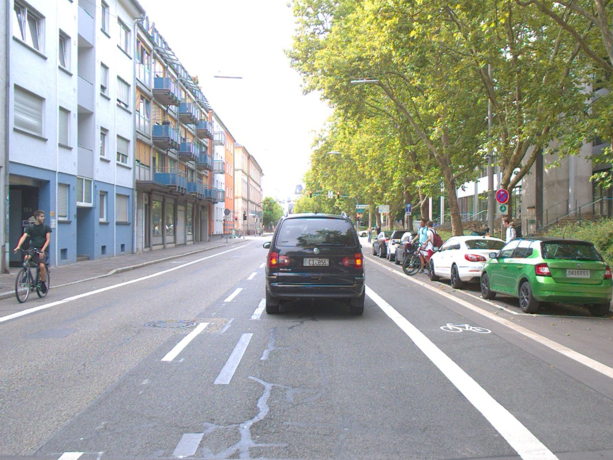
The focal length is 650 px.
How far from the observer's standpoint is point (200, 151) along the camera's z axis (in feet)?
195

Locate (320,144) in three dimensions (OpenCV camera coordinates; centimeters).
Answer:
(168, -971, 7745)

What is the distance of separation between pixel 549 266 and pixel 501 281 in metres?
1.94

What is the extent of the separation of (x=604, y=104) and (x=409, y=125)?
22032 millimetres

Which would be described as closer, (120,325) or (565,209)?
(120,325)

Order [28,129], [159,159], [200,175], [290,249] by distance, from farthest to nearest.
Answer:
[200,175] → [159,159] → [28,129] → [290,249]

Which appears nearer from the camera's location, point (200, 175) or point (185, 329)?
point (185, 329)

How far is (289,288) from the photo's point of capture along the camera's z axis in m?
10.4

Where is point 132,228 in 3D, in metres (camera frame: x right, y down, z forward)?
(-9.27, -0.08, 34.70)

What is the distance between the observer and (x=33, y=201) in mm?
23577

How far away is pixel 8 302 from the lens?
553 inches

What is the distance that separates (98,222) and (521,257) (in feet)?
68.2

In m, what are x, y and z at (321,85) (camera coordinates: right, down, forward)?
(0.78, -7.14, 33.47)

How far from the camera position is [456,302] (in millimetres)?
13977

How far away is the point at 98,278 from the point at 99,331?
12411 millimetres

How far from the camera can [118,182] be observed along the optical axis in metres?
32.1

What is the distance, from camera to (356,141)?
5796 cm

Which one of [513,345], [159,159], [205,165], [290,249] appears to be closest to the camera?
[513,345]

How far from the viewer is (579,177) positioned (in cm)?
4198

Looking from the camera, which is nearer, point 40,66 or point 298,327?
point 298,327

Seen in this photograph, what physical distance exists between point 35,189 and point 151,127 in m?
16.5

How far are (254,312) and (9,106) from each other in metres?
12.9

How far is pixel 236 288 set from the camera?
16021 millimetres
